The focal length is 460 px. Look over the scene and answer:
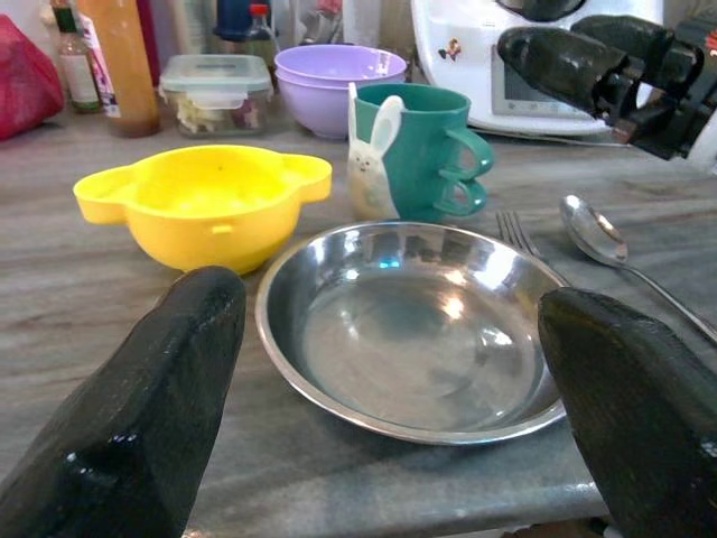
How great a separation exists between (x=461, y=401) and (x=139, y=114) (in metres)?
0.436

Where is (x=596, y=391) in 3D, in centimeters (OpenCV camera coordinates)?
(4.1, 2.2, 7.9)

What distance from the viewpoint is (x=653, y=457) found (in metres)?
0.065

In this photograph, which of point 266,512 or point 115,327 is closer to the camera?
point 266,512

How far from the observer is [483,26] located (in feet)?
1.683

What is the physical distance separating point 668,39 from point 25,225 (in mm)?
390

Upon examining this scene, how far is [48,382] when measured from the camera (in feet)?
0.680

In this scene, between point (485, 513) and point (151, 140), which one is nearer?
point (485, 513)

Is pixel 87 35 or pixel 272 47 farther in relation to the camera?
pixel 272 47

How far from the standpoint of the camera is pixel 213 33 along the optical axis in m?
0.621

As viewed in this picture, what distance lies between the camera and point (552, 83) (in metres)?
0.203

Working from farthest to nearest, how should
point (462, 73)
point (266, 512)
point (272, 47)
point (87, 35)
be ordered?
1. point (272, 47)
2. point (462, 73)
3. point (87, 35)
4. point (266, 512)

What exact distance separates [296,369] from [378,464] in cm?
5.2

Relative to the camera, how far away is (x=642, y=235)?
0.355 metres

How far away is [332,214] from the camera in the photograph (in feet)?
1.144

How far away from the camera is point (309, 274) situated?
250 mm

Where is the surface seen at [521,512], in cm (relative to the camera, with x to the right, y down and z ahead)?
(6.1, 9.5, 17.4)

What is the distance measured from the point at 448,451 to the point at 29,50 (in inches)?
21.59

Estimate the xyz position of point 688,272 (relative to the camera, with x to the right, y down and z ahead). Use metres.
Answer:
(0.227, 0.004, 0.314)

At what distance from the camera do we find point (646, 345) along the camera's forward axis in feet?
0.227

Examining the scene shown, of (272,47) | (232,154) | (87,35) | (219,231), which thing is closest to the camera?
(219,231)

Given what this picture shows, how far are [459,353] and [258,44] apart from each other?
0.547 metres
